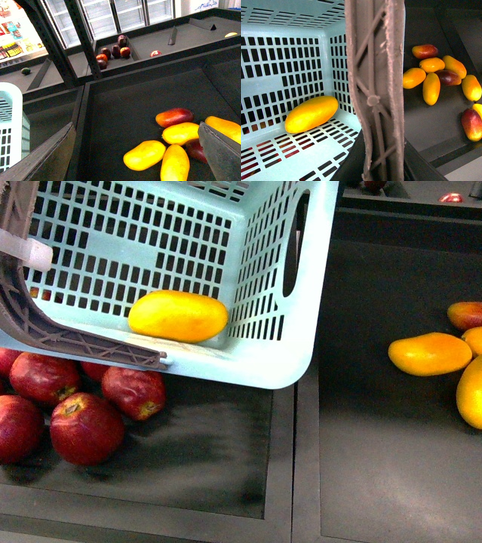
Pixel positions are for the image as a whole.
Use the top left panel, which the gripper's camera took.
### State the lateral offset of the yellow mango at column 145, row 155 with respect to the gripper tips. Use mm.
59 millimeters to the right

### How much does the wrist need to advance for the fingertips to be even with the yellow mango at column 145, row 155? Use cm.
approx. 20 centimeters

